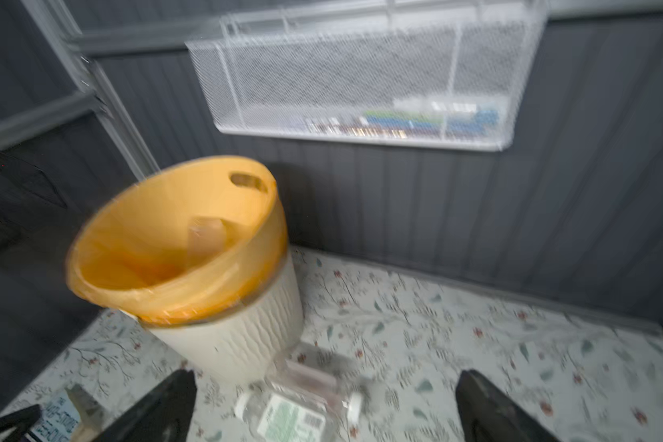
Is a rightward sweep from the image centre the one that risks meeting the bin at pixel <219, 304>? no
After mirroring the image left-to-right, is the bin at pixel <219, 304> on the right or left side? right
